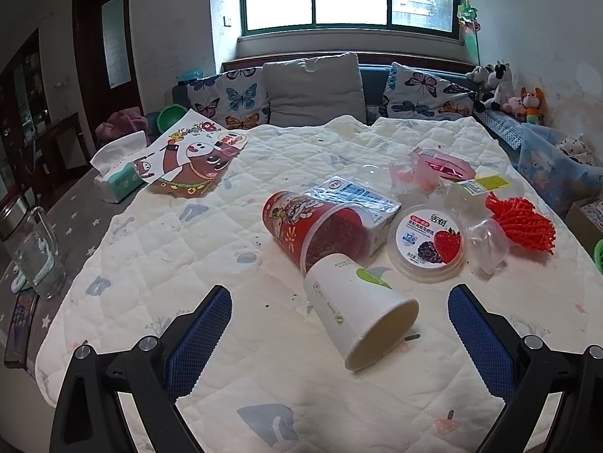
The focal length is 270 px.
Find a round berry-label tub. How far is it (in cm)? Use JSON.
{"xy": [426, 242], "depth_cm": 28.2}
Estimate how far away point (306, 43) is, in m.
2.016
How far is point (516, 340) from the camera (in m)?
0.065
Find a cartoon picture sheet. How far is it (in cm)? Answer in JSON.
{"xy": [189, 156], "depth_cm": 48.4}
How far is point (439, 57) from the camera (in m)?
1.985
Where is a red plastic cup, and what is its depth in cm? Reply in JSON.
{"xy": [312, 228], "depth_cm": 22.6}
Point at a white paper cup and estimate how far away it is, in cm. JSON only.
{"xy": [365, 317], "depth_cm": 17.3}
